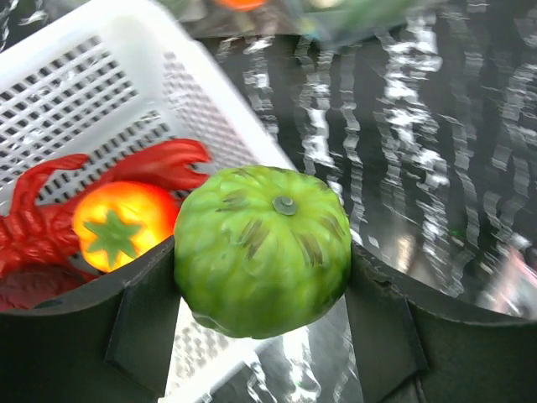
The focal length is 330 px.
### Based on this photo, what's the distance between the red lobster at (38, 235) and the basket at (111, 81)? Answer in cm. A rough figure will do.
14 centimetres

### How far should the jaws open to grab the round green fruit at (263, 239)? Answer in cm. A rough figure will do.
7 centimetres

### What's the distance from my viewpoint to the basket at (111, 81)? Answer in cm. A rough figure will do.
28 centimetres

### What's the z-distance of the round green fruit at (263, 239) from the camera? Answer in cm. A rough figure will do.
11 centimetres

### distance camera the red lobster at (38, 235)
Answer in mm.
267 millimetres

